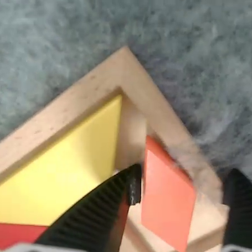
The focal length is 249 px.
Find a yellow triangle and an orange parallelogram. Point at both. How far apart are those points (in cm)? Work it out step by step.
Yellow triangle: at (59, 171), depth ≈ 10.9 cm
Orange parallelogram: at (167, 197), depth ≈ 11.6 cm
Offset across the image ≈ 4.9 cm
Depth offset = 11.6 − 10.9 = 0.7 cm
Distance = √(offset across the image² + depth offset²) = √(4.9² + 0.7²) = 4.9 cm
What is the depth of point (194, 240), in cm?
14.7
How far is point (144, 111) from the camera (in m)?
0.10
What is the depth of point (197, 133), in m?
0.11
